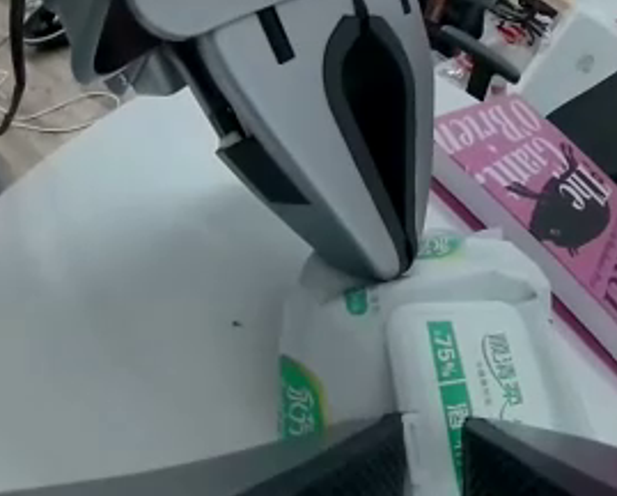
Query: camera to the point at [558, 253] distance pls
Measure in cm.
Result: approx. 17cm
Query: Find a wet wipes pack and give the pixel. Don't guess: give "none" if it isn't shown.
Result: [308, 368]
